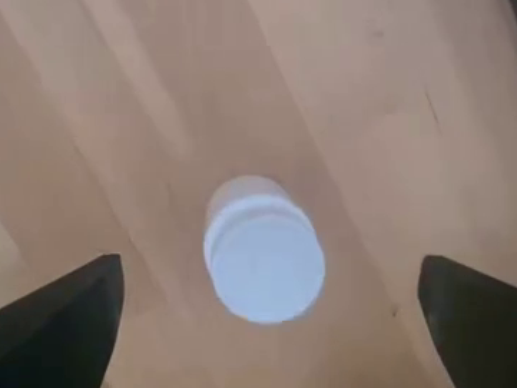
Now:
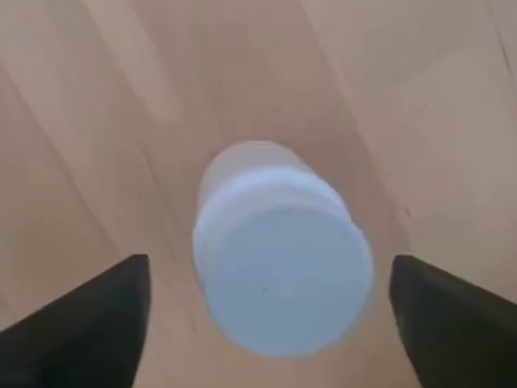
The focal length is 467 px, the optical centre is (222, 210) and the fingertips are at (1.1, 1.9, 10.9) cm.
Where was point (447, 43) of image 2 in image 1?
[390, 103]
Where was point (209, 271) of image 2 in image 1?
[216, 269]
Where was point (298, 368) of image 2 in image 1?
[281, 348]
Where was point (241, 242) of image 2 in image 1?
[238, 244]
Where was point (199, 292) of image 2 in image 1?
[210, 285]
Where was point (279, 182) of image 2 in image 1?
[263, 205]
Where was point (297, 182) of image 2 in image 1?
[275, 205]
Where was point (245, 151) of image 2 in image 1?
[242, 183]
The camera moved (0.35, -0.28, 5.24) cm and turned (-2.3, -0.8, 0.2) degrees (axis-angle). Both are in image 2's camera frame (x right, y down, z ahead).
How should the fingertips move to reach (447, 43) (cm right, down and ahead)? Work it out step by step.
Same point in image 1: (390, 103)
Lens distortion: small
With the camera's turn undone = (390, 103) rotated by (2.3, 0.8, -0.2) degrees = (399, 82)
Disparity in x = 399 - 447 = -48 px
Pixels from centre = 399 - 222 = 177 px
Depth = (focal length · move right - pixels from centre · move ahead) / disparity = (467 · 0.35 - 177 · 5.24) / (-48) = (163.45 - 927.48) / (-48) = -764.03 / (-48) = 15.9 cm
Right of the camera = (x - centre x) · depth / focal length = (447 - 222) · 15.9 / 467 = 7.7 cm
Down from the camera = (y - centre y) · depth / focal length = (43 - 210) · 15.9 / 467 = -5.7 cm
Offset = (right, down, depth) - fingertips = (7.7, -5.7, 15.9) - (1.1, 1.9, 10.9) = (6.6, -7.6, 5.0) cm
Between the fingers? no
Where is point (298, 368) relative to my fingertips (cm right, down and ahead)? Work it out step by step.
Same point in image 1: (281, 348)
Lens distortion: small
With the camera's turn undone = (281, 348) rotated by (2.3, 0.8, -0.2) degrees = (287, 328)
Disparity in y = 328 - 368 = -40 px
Pixels from centre = 328 - 210 = 118 px
Depth = (focal length · move down - pixels from centre · move ahead) / disparity = (467 · (-0.28) - 118 · 5.24) / (-40) = (-130.76 - 618.32) / (-40) = -749.08 / (-40) = 18.7 cm
Right of the camera = (x - centre x) · depth / focal length = (298 - 222) · 18.7 / 467 = 3.0 cm
Down from the camera = (y - centre y) · depth / focal length = (368 - 210) · 18.7 / 467 = 6.3 cm
Offset = (right, down, depth) - fingertips = (3.0, 6.3, 18.7) - (1.1, 1.9, 10.9) = (1.9, 4.4, 7.8) cm
Between the fingers? no
